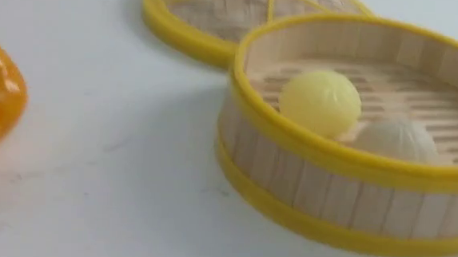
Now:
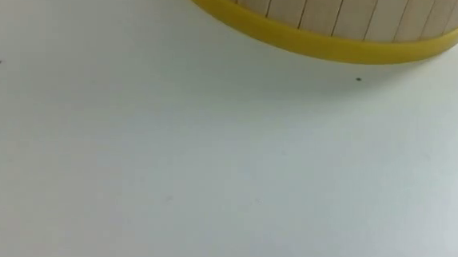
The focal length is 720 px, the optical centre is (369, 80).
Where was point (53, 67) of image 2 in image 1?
out of view
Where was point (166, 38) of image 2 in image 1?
[228, 244]
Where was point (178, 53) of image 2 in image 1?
out of view
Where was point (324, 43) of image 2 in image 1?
[373, 243]
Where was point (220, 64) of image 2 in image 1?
out of view
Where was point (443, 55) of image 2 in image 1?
out of view
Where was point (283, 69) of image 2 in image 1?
out of view
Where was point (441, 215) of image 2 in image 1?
out of view
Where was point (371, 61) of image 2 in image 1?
out of view
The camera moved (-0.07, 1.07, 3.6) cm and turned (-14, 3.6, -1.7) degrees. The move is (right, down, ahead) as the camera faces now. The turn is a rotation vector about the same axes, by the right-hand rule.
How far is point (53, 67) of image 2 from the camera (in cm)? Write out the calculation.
Same point in image 1: out of view, so can't triangulate
Estimated depth ≈ 33.5 cm
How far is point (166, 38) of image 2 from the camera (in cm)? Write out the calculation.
Same point in image 1: (228, 244)
Lens distortion: small
Without the rotation = (228, 244) rotated by (14, -3.6, 1.7) degrees = (182, 61)
Disparity in y = 61 - 38 = 23 px
Pixels from centre = 61 - 80 = -19 px
Depth = (focal length * move down - pixels from centre * move ahead) / disparity = (720 * 1.07 - (-19) * 3.6) / 23 = (770.4 - (-68.4)) / 23 = 838.8 / 23 = 36.5 cm
